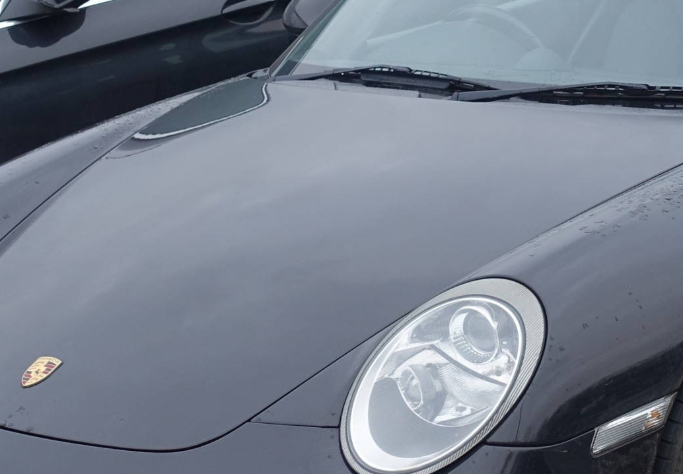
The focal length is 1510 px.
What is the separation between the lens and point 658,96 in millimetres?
3115

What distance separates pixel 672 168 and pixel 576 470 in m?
0.74

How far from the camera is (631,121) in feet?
9.91

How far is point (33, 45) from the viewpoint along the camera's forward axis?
446cm

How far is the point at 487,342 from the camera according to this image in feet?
7.79

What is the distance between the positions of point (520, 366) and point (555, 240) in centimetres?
31

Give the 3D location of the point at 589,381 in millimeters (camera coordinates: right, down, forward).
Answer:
(386, 225, 2324)

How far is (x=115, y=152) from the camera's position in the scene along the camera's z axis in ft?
11.1

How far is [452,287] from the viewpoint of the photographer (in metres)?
2.49

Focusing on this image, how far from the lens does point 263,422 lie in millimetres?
2356

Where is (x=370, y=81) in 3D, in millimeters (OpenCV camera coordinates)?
(69, -358, 3493)

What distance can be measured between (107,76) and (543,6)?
1646mm

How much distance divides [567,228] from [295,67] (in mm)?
1324

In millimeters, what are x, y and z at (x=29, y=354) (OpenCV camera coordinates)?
(-532, 202, 2647)

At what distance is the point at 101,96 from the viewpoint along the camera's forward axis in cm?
460

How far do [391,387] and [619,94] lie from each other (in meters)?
1.09

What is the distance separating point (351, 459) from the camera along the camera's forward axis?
2.26m
